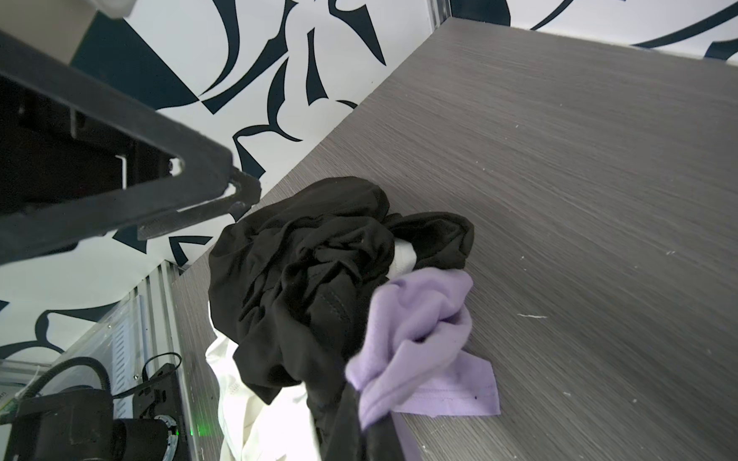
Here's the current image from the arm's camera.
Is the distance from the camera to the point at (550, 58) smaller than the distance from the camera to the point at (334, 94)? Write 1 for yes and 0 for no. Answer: 1
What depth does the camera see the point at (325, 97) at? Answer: 57.2 centimetres
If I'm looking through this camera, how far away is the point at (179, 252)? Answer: 56.3 centimetres
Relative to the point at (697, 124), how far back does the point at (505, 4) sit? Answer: 19.8 centimetres
